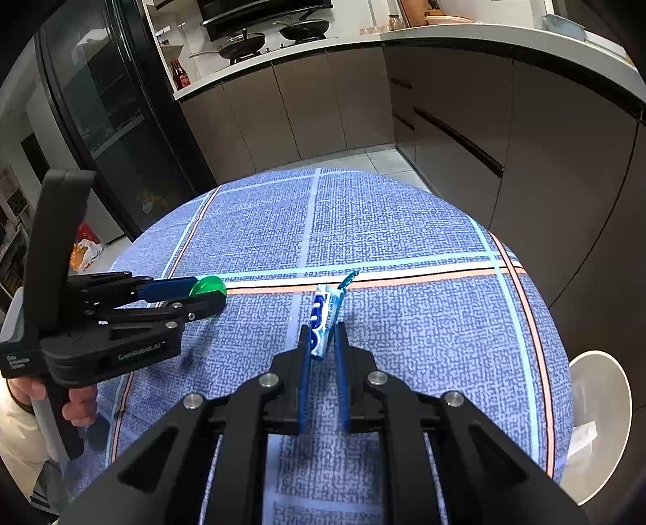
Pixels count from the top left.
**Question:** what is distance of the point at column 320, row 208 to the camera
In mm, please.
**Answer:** 246

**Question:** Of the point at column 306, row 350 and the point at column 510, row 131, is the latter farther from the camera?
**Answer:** Yes.

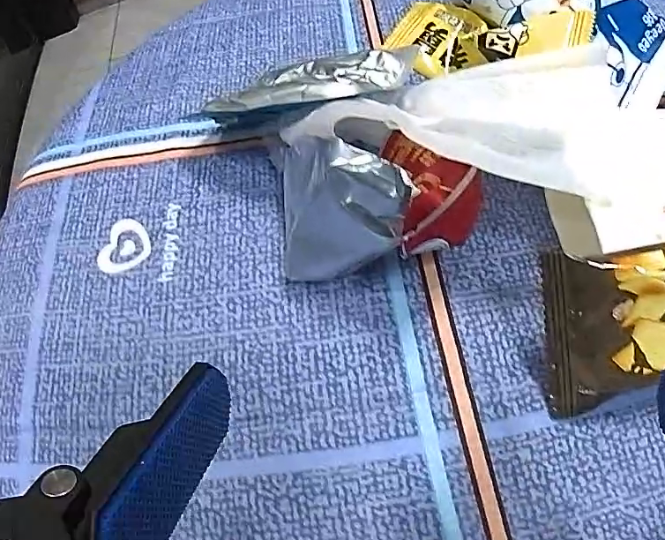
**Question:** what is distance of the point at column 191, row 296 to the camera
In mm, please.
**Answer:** 215

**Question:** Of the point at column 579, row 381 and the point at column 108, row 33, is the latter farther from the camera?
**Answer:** Yes.

